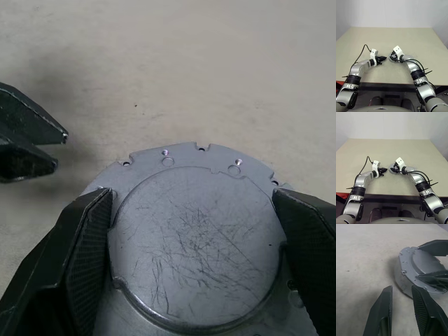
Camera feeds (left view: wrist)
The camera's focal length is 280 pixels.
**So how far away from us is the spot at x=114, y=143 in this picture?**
14.8 cm.

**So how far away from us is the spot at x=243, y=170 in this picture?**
10.9 cm.

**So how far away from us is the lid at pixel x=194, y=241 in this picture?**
8.9 cm.

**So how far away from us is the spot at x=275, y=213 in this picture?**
9.7 cm.

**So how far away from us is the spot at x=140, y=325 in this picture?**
7.7 cm.

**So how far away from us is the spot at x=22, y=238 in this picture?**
11.4 cm.

